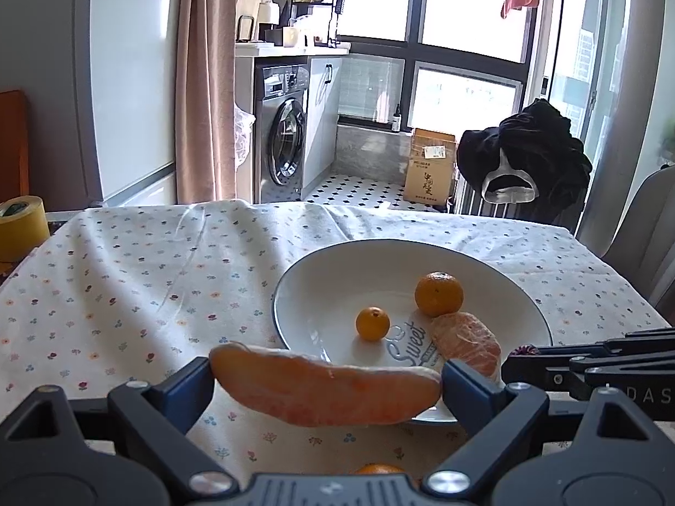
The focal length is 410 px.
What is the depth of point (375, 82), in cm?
266.9
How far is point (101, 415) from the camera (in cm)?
8.3
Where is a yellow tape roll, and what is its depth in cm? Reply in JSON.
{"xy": [17, 227], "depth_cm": 34.9}
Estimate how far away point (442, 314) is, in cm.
31.3
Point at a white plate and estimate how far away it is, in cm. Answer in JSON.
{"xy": [321, 295], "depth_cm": 32.2}
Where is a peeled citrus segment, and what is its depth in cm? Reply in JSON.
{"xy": [299, 389], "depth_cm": 12.7}
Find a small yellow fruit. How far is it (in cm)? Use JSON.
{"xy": [372, 323], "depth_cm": 29.5}
